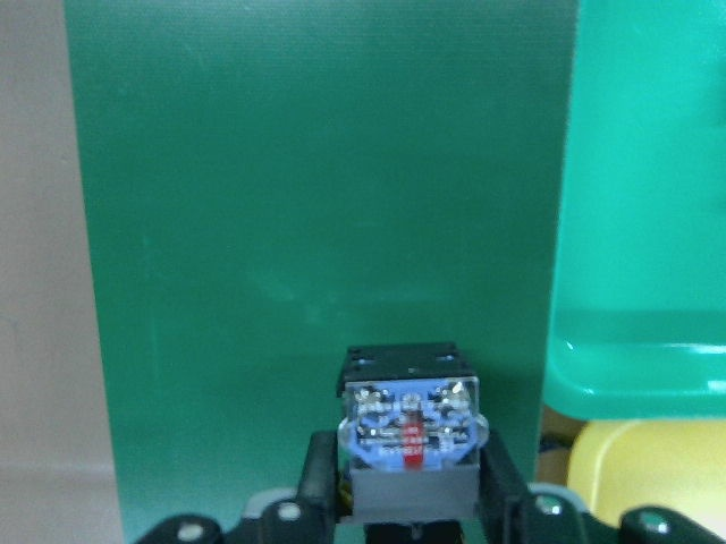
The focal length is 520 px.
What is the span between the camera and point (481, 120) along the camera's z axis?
156 mm

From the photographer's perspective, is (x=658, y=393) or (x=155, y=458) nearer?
(x=155, y=458)

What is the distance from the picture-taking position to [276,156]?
0.158 m

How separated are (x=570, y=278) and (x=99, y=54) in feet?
0.667

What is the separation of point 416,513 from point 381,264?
0.237ft

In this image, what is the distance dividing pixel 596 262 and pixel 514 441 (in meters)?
0.100

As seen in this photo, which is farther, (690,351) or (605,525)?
(690,351)

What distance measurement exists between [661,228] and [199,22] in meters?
0.207

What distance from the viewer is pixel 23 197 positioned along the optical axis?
0.764 feet

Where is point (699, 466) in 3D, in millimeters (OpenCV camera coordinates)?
(167, 101, 264)

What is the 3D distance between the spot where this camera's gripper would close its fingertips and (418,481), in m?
0.027

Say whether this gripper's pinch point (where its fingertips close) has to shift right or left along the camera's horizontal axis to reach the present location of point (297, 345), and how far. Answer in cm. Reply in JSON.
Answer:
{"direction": "left", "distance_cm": 3.4}

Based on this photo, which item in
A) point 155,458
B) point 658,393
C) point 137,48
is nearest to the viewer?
point 137,48

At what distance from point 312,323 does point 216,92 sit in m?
0.076

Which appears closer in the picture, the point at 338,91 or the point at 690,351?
the point at 338,91

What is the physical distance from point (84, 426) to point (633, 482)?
277 mm

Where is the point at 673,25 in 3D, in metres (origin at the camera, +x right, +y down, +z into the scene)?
(0.126, -0.101, 0.217)

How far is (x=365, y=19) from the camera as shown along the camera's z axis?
150mm

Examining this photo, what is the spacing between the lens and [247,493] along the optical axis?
18.4 centimetres

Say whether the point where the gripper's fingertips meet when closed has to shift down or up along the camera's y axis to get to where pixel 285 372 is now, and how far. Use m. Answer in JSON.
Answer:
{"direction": "up", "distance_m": 0.025}

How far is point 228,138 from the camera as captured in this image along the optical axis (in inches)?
6.18

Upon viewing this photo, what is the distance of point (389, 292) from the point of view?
0.553 ft

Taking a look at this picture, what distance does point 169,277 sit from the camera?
166mm

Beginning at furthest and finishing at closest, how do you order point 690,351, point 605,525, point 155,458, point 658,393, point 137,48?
point 690,351
point 658,393
point 155,458
point 137,48
point 605,525

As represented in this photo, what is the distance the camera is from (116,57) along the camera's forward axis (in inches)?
5.96

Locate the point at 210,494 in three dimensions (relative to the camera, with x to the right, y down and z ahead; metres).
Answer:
(-0.056, 0.080, 0.184)

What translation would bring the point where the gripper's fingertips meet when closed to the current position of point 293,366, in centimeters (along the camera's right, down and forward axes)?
(-3.6, -2.7, 1.4)
